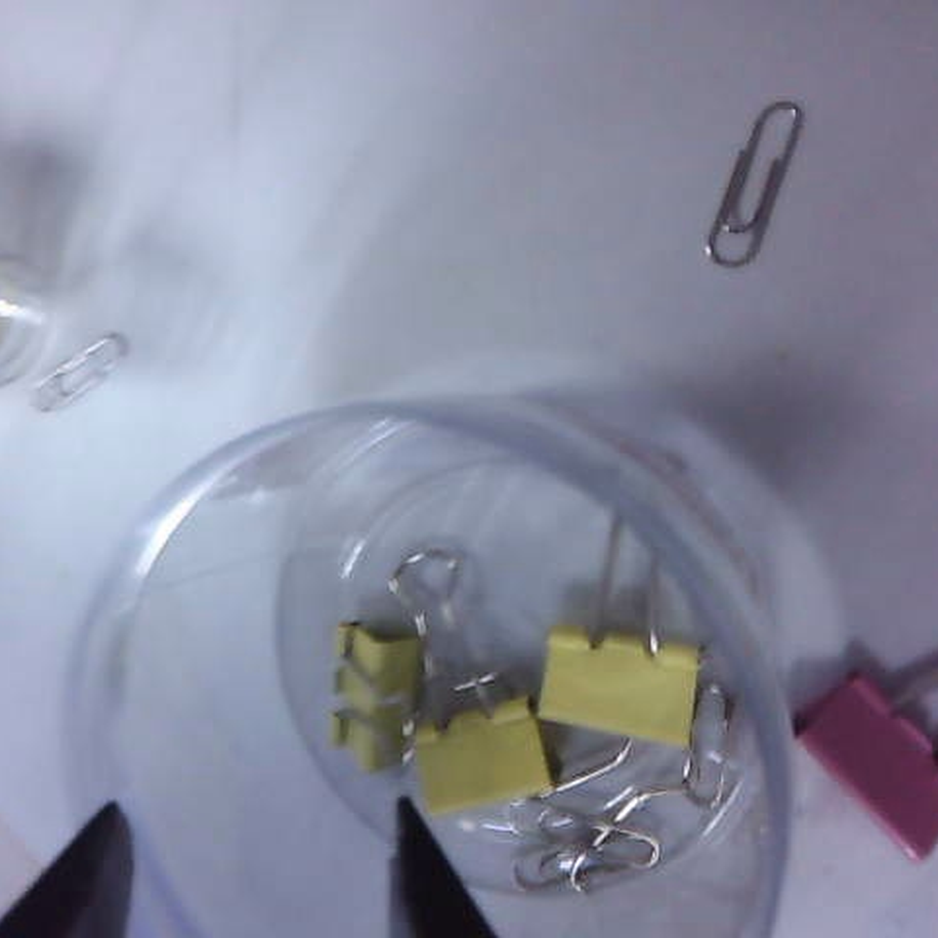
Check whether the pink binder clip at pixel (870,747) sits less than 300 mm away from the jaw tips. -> yes
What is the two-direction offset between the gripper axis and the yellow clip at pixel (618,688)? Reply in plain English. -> The alignment correction needed for the yellow clip at pixel (618,688) in the gripper's frame is 5.6 cm right and 3.4 cm down.
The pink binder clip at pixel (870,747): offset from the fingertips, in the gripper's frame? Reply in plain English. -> Using the gripper's own axes, the move from the fingertips to the pink binder clip at pixel (870,747) is 9.5 cm right, 3.6 cm down and 4.2 cm forward.
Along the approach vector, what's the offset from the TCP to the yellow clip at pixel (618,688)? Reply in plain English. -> Along the tool axis, the yellow clip at pixel (618,688) sits beyond the tool tip by 5.3 cm.
